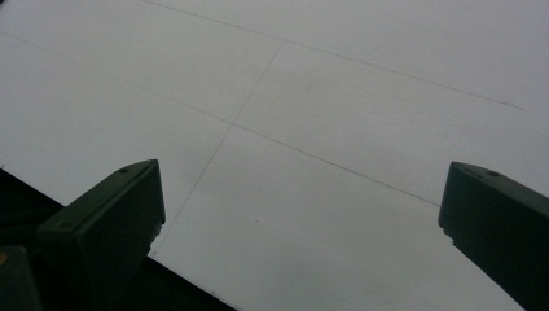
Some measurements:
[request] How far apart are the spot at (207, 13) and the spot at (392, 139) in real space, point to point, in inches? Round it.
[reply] 8 inches
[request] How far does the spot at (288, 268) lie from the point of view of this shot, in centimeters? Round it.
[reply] 17 centimeters
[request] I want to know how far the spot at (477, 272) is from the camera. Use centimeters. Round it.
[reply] 16 centimeters
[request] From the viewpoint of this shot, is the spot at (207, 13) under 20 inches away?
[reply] yep
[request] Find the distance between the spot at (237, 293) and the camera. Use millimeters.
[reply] 170 millimeters
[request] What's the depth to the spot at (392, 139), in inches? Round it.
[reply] 8 inches
